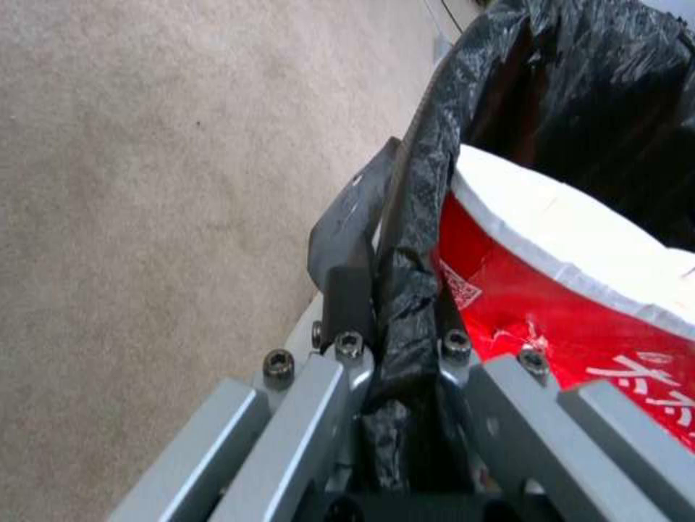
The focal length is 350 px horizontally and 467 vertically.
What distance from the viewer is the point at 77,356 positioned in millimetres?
362

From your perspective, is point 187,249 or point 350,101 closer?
point 187,249

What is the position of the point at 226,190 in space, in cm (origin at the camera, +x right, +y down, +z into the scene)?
(-19.4, -8.2, 56.5)

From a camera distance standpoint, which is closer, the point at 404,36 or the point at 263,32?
the point at 263,32

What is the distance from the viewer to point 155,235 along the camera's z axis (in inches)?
18.10

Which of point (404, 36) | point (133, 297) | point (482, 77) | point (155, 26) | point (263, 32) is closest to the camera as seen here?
point (482, 77)

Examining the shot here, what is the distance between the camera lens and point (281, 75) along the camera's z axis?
2.532 feet

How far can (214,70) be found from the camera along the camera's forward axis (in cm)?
63.6

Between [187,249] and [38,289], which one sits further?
[187,249]

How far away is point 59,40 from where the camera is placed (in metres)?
0.459

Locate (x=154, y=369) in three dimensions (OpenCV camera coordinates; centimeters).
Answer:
(-22.5, 9.7, 40.7)

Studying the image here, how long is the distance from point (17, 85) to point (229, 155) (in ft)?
0.868

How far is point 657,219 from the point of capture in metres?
0.185

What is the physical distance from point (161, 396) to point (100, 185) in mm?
211

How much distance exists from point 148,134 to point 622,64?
1.775ft

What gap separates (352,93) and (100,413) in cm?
81.3

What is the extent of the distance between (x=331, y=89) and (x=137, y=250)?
60.1cm

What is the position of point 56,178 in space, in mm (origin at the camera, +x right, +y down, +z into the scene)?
(-337, -69, 403)

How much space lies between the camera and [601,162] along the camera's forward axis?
17.6 cm

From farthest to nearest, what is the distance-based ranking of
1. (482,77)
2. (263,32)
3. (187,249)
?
(263,32)
(187,249)
(482,77)

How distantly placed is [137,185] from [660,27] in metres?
0.520

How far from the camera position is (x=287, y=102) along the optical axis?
75.2 centimetres

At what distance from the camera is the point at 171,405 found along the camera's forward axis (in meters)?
0.407
